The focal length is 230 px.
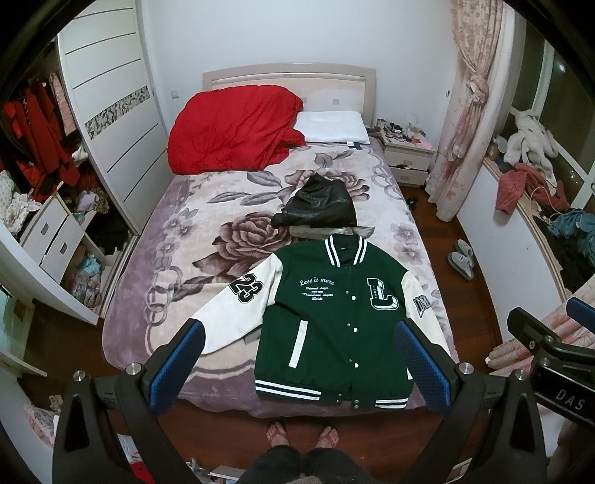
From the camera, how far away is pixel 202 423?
85.4 cm

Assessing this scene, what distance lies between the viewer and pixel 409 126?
164.9 centimetres

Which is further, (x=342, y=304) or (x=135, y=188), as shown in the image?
(x=135, y=188)

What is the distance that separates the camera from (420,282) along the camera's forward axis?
0.855 metres

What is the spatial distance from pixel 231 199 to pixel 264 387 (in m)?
0.872

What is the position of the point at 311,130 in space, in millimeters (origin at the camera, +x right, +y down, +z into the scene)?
(75, -853, 1438)

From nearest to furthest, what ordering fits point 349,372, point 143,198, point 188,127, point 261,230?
1. point 349,372
2. point 261,230
3. point 188,127
4. point 143,198

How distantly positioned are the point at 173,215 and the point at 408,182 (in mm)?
1932

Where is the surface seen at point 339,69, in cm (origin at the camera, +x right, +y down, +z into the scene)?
(30.4, -140.9, 132.7)

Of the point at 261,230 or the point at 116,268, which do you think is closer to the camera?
the point at 261,230

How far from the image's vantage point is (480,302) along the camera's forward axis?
123.3 centimetres

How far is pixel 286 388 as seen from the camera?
574mm

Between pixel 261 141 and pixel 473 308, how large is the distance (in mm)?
1784

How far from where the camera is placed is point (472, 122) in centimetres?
105.9

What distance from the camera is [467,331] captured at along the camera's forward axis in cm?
112.3

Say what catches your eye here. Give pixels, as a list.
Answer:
- white sliding wardrobe [112,112]

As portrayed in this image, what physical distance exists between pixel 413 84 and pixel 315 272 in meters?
1.844

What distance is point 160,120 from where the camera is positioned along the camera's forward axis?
1582mm
